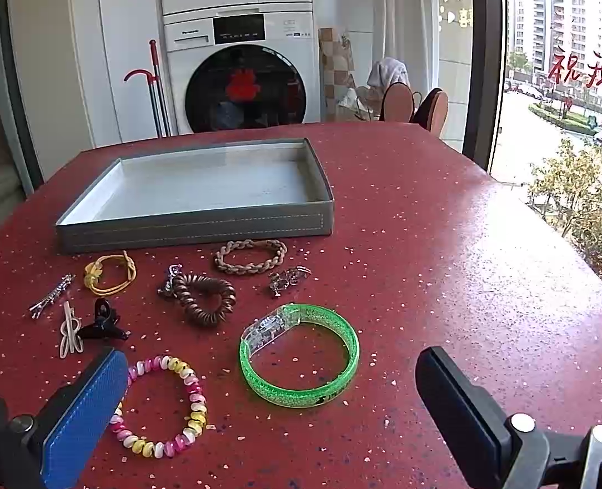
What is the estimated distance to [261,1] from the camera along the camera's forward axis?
3.502 ft

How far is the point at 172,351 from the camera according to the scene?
0.213 m

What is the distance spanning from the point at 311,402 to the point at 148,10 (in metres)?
1.448

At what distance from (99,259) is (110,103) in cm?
121.5

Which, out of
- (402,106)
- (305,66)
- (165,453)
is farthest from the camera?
(305,66)

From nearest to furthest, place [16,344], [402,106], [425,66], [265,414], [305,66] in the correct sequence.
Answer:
[265,414], [16,344], [402,106], [425,66], [305,66]

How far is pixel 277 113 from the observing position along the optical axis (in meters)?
1.341

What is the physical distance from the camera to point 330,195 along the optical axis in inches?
12.80

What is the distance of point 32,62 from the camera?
2.518 feet

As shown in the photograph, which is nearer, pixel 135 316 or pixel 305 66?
pixel 135 316

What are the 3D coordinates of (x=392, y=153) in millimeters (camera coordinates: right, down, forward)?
(151, -149, 534)

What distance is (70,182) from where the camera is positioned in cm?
48.8

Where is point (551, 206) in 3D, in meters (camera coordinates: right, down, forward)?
(1.855, -0.291, 2.015)

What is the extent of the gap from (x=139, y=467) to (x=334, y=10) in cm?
161.4

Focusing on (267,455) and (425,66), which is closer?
(267,455)

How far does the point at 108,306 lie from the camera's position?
21.7cm

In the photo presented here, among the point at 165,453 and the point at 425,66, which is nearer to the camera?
the point at 165,453

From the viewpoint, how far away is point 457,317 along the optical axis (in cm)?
23.7

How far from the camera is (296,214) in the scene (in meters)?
0.313

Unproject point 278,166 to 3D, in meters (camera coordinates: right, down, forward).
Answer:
(-0.031, -0.109, 0.471)

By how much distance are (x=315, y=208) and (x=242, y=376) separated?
16.8 centimetres

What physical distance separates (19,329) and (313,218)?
0.290m

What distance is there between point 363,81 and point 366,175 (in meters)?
1.154
